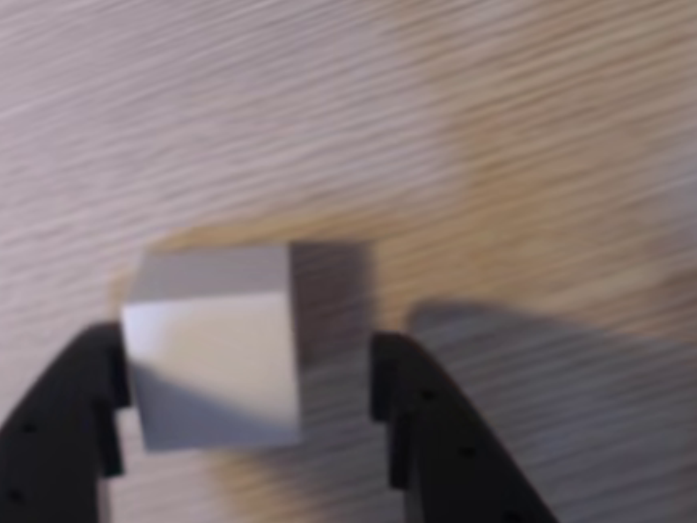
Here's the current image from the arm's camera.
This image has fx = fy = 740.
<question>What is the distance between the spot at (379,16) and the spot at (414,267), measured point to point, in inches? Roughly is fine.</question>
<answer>2 in.</answer>
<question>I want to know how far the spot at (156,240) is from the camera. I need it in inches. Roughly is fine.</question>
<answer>6 in.</answer>
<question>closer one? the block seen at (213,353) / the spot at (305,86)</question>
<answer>The block seen at (213,353).</answer>
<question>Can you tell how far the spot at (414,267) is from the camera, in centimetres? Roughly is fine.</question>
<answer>15 cm.</answer>
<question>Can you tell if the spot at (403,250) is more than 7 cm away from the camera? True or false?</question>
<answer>True.</answer>
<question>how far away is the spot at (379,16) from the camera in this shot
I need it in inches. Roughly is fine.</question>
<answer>6 in.</answer>
